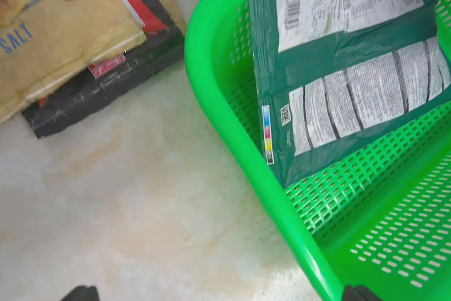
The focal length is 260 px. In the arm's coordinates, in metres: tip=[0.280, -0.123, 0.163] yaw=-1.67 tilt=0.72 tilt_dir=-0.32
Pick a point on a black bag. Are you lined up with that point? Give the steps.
Black bag: pixel (79, 102)
Going straight down, the gripper lands at: (181, 242)
Gap right in the image ≈ -0.093 m
Gap up in the image ≈ 0.112 m
Image right, in the arm's axes = (cos(yaw), sin(yaw)) = (cos(-1.67), sin(-1.67)) = (-0.099, -0.995)
Image up, in the arm's axes = (-sin(yaw), cos(yaw)) = (0.995, -0.099)
Move = gap right * image right + gap up * image up = -0.093 * (-0.099, -0.995) + 0.112 * (0.995, -0.099) = (0.121, 0.081) m
Target = tip + move = (0.280, -0.123) + (0.121, 0.081) = (0.401, -0.042) m
Length of the move = sqrt(0.121^2 + 0.081^2) = 0.146 m
Lined up (within 0.02 m)? 0.146 >= 0.02, so no
